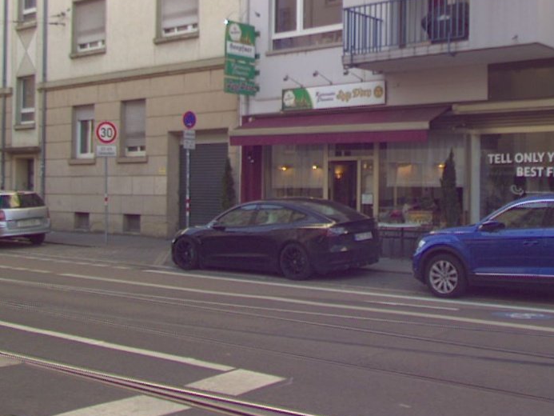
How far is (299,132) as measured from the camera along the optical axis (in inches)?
703

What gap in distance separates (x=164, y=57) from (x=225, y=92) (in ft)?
12.9

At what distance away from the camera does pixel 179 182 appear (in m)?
22.5

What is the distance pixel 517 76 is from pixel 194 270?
7364mm

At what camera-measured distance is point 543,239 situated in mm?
10709

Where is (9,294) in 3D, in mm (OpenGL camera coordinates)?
(-3752, -1176, -11549)

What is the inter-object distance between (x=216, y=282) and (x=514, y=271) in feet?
17.3

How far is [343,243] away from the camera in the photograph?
548 inches

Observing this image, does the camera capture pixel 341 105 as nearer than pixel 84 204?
Yes

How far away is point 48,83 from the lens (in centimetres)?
2623

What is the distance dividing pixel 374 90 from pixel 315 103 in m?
1.69

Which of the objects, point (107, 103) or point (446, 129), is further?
point (107, 103)

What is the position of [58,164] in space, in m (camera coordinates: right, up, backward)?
(-6.92, 1.35, -25.82)

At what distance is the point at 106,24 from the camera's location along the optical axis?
949 inches

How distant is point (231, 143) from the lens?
1932cm

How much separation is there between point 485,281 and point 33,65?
19954mm

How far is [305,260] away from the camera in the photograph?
14046 millimetres

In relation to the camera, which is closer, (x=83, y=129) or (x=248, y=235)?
(x=248, y=235)

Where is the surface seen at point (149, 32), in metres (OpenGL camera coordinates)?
(-3.62, 4.87, -22.76)

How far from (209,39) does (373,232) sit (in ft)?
29.6

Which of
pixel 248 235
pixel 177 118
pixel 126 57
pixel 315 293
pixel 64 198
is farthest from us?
pixel 64 198

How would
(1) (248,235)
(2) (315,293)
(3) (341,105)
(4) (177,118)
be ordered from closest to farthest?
(2) (315,293)
(1) (248,235)
(3) (341,105)
(4) (177,118)

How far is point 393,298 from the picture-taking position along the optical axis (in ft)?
38.3
